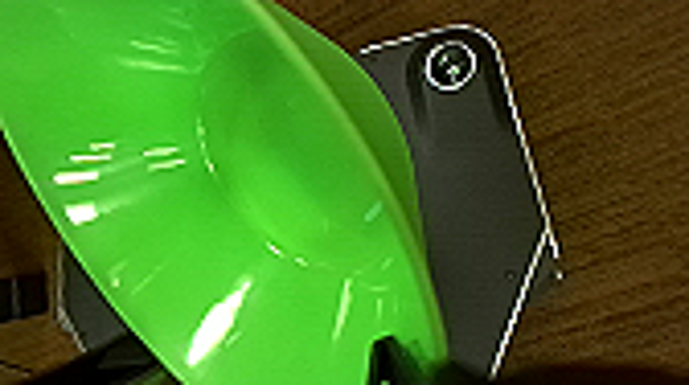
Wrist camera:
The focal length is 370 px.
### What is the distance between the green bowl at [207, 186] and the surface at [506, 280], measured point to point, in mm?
Roughly 352 millimetres.

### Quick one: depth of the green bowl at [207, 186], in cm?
Roughly 19.6 centimetres.

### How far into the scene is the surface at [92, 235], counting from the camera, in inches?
Roughly 7.1 inches.

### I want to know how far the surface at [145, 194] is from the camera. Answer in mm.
Roughly 188 millimetres.

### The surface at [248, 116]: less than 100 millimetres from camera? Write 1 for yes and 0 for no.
0

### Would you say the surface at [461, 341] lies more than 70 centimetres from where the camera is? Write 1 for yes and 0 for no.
0

